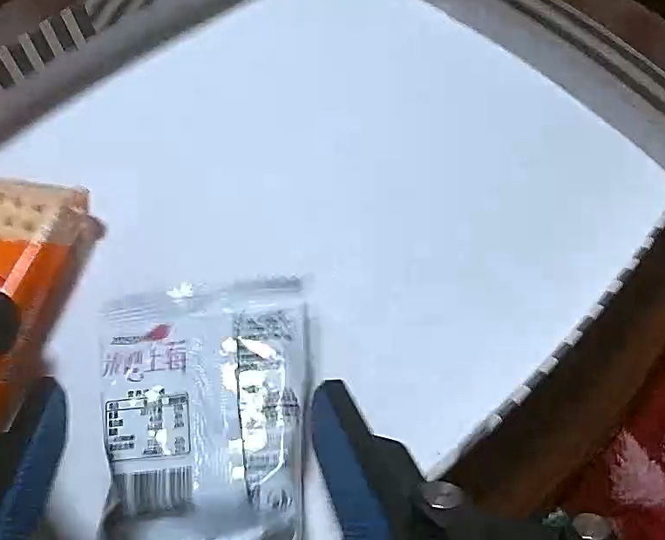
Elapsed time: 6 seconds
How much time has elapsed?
6 seconds have elapsed.
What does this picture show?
A robot gripper's two fingers are on either side of a shiny silvery-white packet lying on a white surface, with part of an orange package at the left.
What's farther from the viewpoint: the point at column 212, row 26 or the small white packet near column 206, row 419? Answer in a sentence.
Of the point at column 212, row 26 and the small white packet near column 206, row 419, the one with the larger depth is the point at column 212, row 26.
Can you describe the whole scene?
A shiny silvery-white packet with printed text and a barcode lies on a plain white surface, with a dark gripper finger on each side of it. Part of an orange package with a biscuit-like picture shows at the left edge. The white surface has a striped border, and some red patterned material is visible at the lower right.
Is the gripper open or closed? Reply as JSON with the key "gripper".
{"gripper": "open"}
